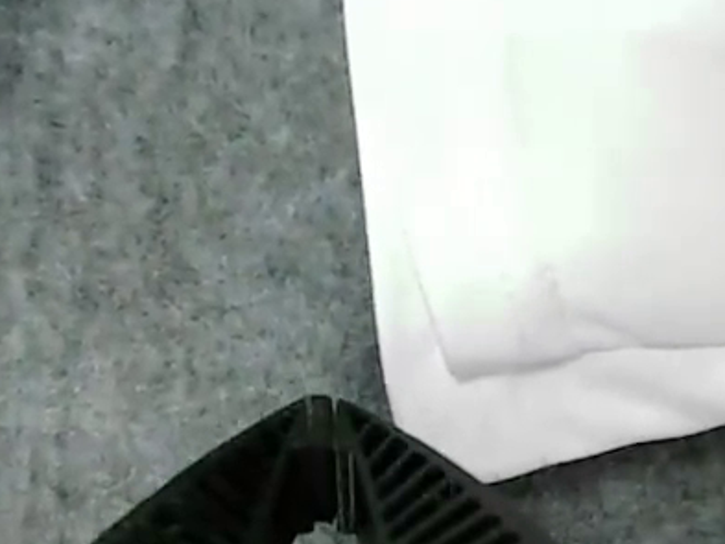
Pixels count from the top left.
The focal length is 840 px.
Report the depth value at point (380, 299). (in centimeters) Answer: 13.1
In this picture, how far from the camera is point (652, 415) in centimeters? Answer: 12.6
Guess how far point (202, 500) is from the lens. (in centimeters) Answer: 10.2
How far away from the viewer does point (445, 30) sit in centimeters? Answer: 12.9
